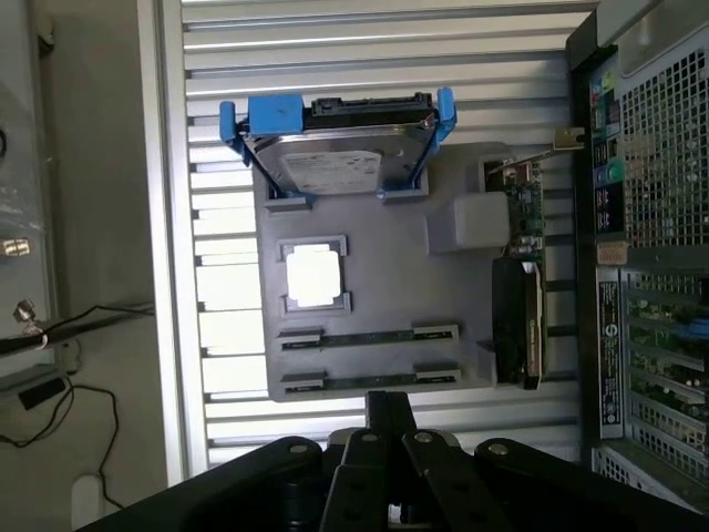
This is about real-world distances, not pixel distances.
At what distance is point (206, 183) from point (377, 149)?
0.192m

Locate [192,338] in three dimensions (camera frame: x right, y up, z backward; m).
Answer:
(-0.140, -0.059, -0.377)

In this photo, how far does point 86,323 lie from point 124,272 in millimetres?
736

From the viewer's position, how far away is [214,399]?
38.0cm

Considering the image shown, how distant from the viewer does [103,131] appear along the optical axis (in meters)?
1.208

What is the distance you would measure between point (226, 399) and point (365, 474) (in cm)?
32.0

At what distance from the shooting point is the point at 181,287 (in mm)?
377

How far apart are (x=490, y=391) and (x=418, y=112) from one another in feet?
0.844

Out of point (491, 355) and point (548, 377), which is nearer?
point (491, 355)

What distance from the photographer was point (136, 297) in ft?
3.964

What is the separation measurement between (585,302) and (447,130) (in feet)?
0.734

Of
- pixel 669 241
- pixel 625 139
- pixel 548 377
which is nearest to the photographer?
pixel 669 241

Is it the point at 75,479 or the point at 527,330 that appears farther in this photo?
the point at 75,479

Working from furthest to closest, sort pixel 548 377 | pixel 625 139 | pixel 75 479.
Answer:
pixel 75 479 > pixel 548 377 > pixel 625 139

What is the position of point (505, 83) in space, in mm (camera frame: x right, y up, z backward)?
(131, 161, -372)

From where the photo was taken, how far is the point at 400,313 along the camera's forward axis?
1.202 ft

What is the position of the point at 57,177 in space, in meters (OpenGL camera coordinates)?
(-0.833, 0.261, -1.210)

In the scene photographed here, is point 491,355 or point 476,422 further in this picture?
point 476,422

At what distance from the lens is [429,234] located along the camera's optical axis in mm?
361

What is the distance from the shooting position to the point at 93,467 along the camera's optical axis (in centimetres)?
123.9

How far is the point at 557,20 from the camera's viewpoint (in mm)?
370

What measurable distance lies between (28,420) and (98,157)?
0.782 metres

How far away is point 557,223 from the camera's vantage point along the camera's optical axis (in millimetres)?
372
